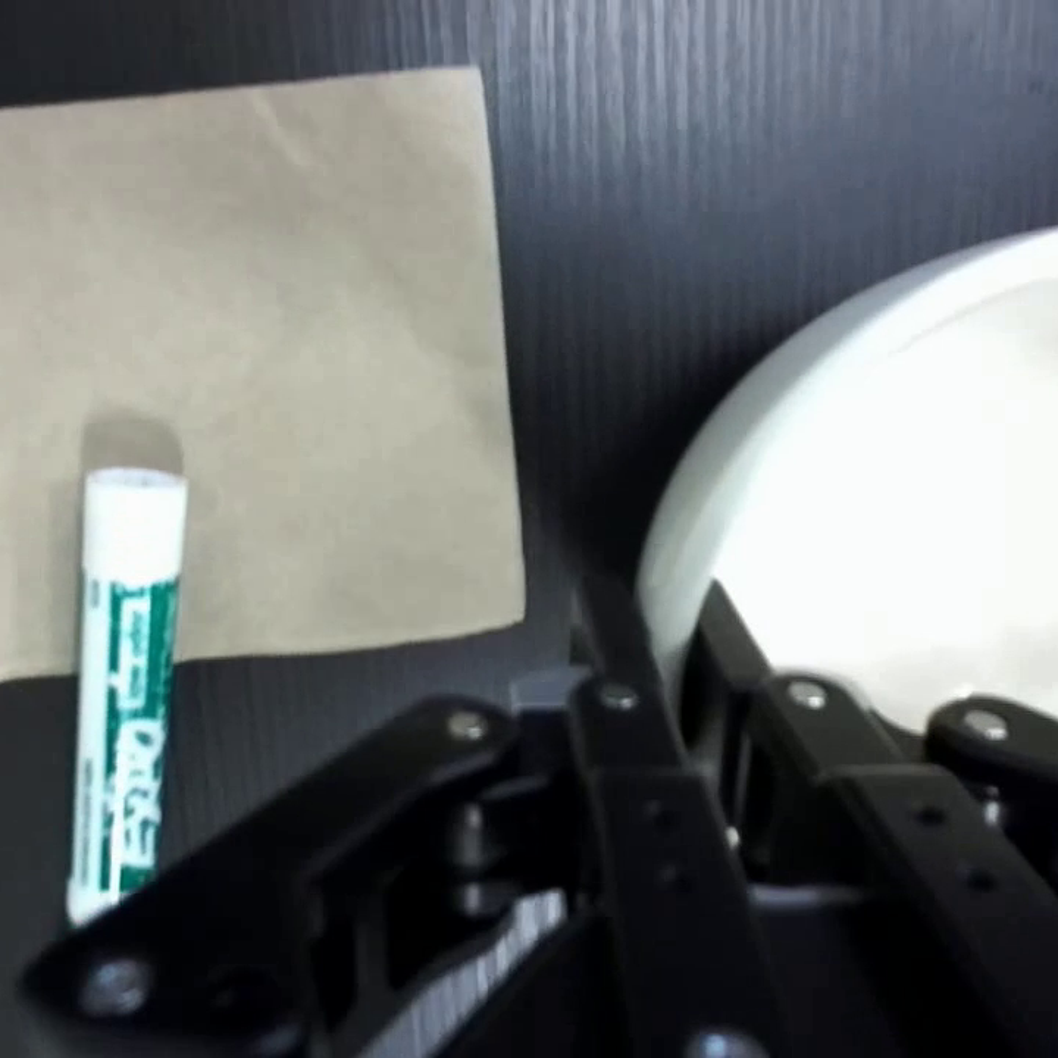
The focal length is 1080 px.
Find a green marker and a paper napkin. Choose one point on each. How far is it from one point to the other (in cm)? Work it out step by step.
Green marker: pixel (125, 706), depth ~ 20.3 cm
Paper napkin: pixel (60, 338), depth ~ 20.3 cm
Offset across the image ~ 7.0 cm
Depth offset = 20.3 - 20.3 = 0.0 cm
Total distance = sqrt(offset across the image**2 + depth offset**2) = sqrt(7.0**2 + 0.0**2) = 7.0 cm
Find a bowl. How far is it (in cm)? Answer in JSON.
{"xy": [1057, 469], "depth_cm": 18.0}
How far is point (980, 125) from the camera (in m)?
0.20
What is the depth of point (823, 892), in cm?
9.8
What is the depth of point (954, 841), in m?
0.09
